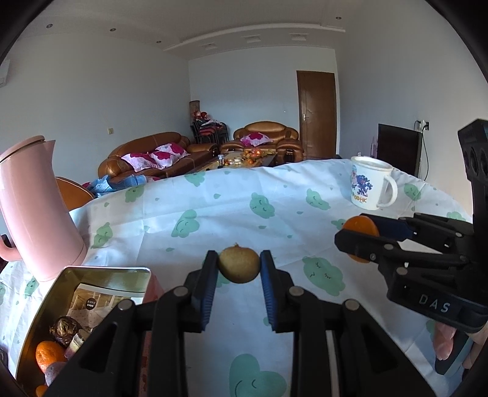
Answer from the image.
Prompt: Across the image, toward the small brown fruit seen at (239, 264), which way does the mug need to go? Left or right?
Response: left

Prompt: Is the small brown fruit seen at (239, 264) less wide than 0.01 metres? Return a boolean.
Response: False

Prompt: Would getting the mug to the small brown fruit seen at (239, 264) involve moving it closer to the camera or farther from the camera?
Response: closer

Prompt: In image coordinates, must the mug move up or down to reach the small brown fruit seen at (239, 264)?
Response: down

